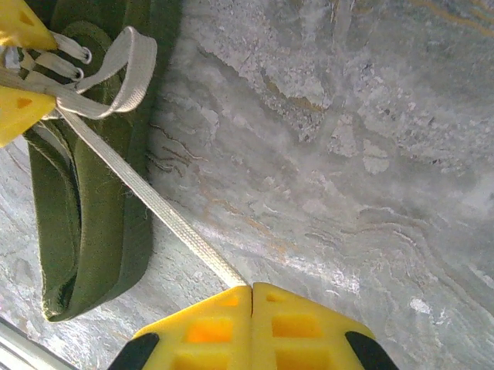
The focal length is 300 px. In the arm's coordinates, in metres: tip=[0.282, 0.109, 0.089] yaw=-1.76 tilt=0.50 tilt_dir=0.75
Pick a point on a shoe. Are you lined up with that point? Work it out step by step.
Shoe: pixel (95, 235)
Where the gripper would land: (307, 229)
Offset right in the image ≈ -0.114 m
Offset up in the image ≈ -0.005 m
Image right, in the arm's axes = (cos(yaw), sin(yaw)) = (cos(-1.76), sin(-1.76)) = (-0.188, -0.982)
Image up, in the arm's axes = (-sin(yaw), cos(yaw)) = (0.982, -0.188)
Move = offset right × image right + offset up × image up = -0.114 × (-0.188, -0.982) + (-0.005) × (0.982, -0.188) = (0.017, 0.113) m
New position = tip + move = (0.282, 0.109) + (0.017, 0.113) = (0.299, 0.222) m
Length of the move = √(0.017² + 0.113²) = 0.114 m
Lined up (within 0.02 m)? 0.114 ≥ 0.02, so no
